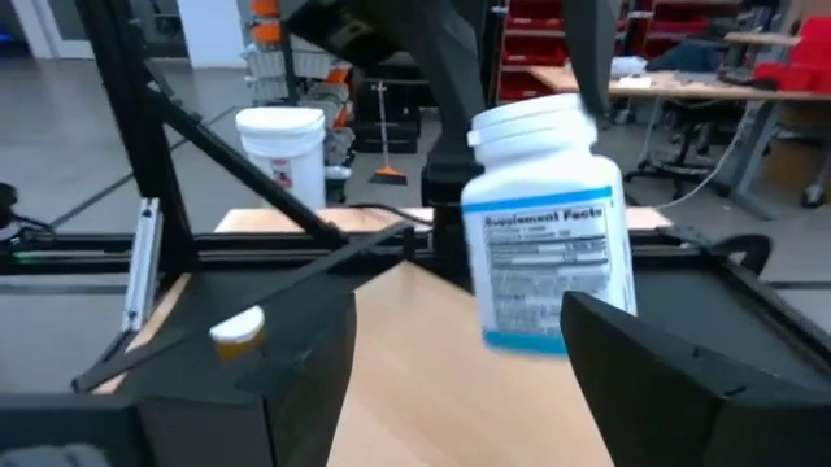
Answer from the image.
Q1. If they were matching objects, which would take up fewer pixels in this wrist-camera shot, the white cap at (235, 331) or the white bottle at (543, 205)?
A1. the white cap

Q2. If the camera's near clipping plane were pushed steadily outward, which of the white bottle at (543, 205) or the white cap at (235, 331) would get clipped first?
A2. the white bottle

Q3. Of the white cap at (235, 331) and the white bottle at (543, 205), how many sit further left in the photo than the white bottle at (543, 205): one or none?
A3. one

Q4. Turn the photo upside down with a half-turn. Is the white cap at (235, 331) then to the left or right of the white bottle at (543, 205)?
A4. right

